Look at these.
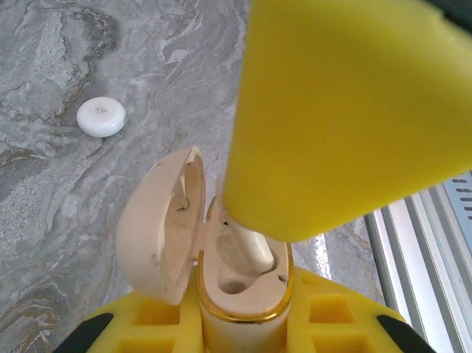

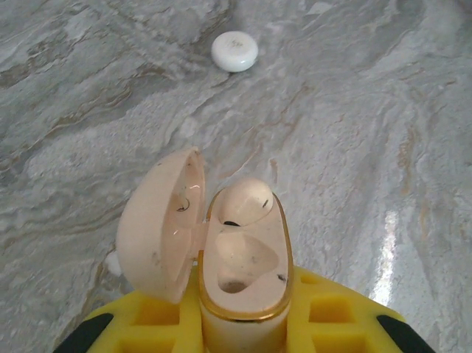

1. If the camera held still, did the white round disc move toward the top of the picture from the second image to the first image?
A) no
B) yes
A)
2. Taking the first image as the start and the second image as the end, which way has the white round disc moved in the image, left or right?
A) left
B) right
B)
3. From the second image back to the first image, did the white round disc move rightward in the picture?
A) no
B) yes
A)
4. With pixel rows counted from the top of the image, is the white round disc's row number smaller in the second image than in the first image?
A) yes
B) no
A)
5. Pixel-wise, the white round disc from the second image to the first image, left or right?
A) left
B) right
A)
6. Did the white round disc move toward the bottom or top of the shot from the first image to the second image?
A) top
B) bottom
A)
